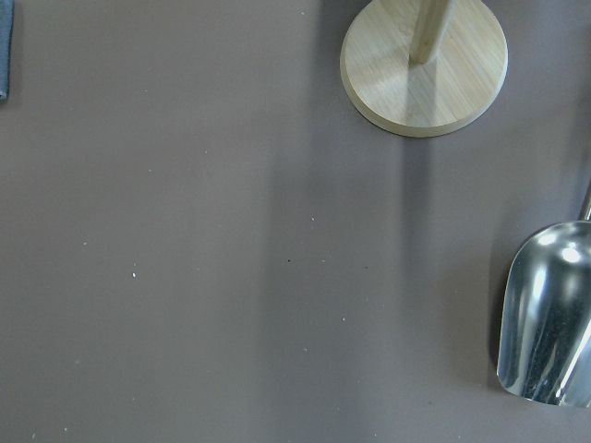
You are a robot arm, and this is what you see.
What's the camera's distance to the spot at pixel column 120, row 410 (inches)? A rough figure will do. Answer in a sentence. From where the picture was taken, the spot at pixel column 120, row 410 is about 15 inches away.
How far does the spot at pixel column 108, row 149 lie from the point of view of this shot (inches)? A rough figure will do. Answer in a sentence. The camera sees the spot at pixel column 108, row 149 at a depth of 17 inches.
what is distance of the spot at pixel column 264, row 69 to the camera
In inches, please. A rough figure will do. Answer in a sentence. From the lens, the spot at pixel column 264, row 69 is about 17 inches away.
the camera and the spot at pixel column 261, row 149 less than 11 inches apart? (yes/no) no
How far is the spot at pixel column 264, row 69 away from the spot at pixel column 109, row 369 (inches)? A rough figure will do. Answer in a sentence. distance from the spot at pixel column 264, row 69 to the spot at pixel column 109, row 369 is roughly 13 inches
